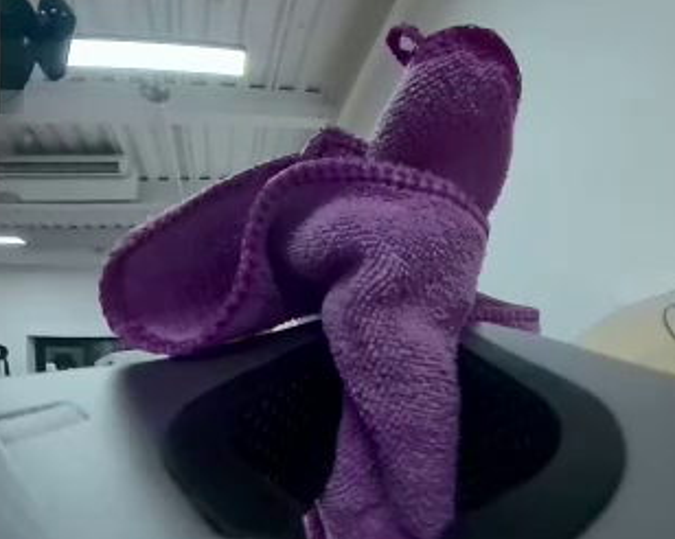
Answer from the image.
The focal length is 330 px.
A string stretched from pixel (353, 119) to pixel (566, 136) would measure 178.8 cm.
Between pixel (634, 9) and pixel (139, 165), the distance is 403.9 cm.
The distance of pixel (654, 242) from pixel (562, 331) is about 47.2 cm.
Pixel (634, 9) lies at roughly 47.1 cm from the camera.
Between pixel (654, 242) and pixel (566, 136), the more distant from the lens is pixel (566, 136).
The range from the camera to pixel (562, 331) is 103.1 cm.
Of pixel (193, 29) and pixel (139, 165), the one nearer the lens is pixel (193, 29).
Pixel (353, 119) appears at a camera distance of 233.1 cm.
